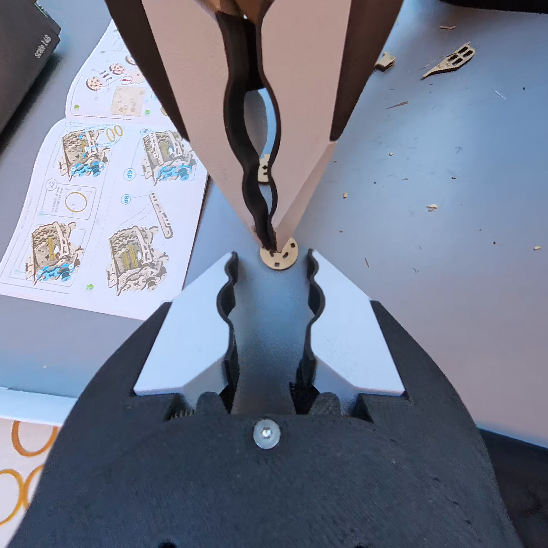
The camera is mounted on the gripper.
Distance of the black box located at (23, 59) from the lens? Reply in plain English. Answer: The distance between the lens and the black box located at (23, 59) is 19.2 cm.
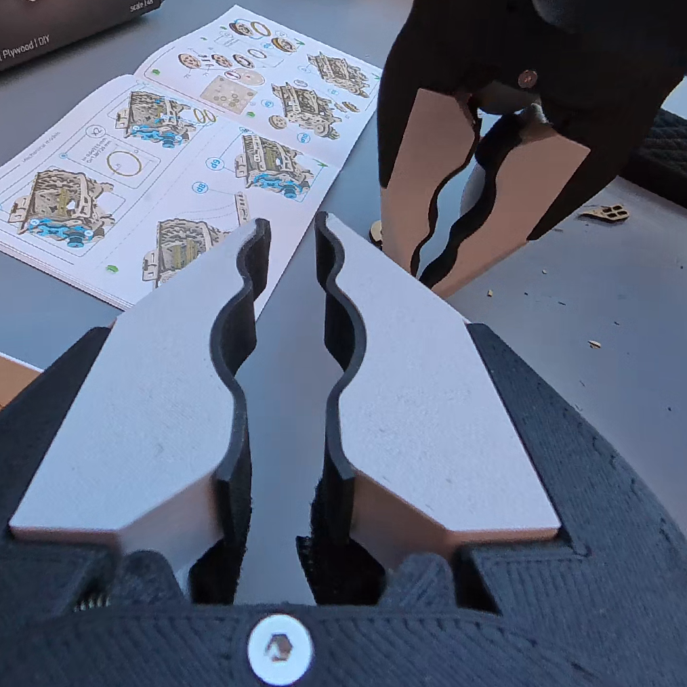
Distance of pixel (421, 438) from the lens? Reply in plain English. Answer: The distance between the lens and pixel (421, 438) is 7.9 cm.
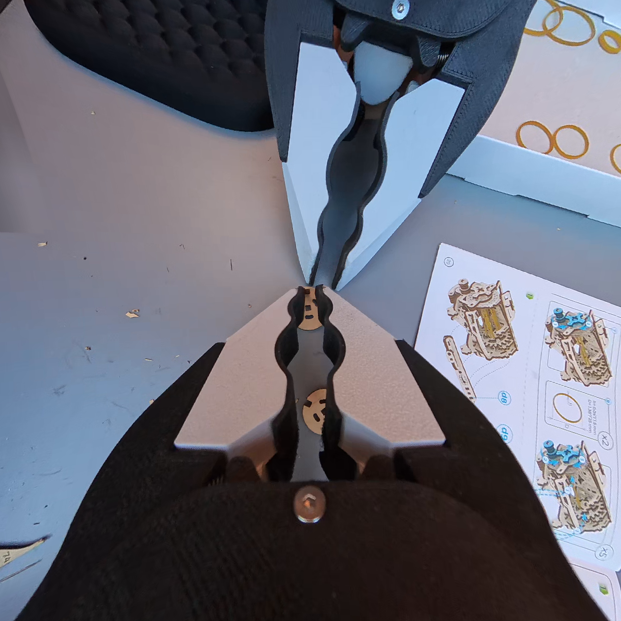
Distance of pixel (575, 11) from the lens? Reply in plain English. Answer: The distance between the lens and pixel (575, 11) is 22.1 cm.
